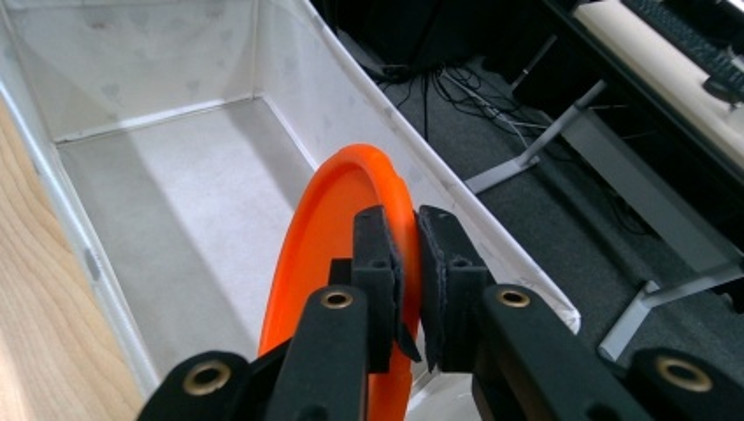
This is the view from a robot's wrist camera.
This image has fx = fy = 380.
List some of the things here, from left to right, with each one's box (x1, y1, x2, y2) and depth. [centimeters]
1. white fabric storage bin: [0, 0, 581, 395], 47.8 cm
2. white desk: [467, 0, 744, 360], 92.5 cm
3. black keyboard: [621, 0, 744, 100], 103.2 cm
4. black computer mouse: [702, 75, 744, 103], 96.4 cm

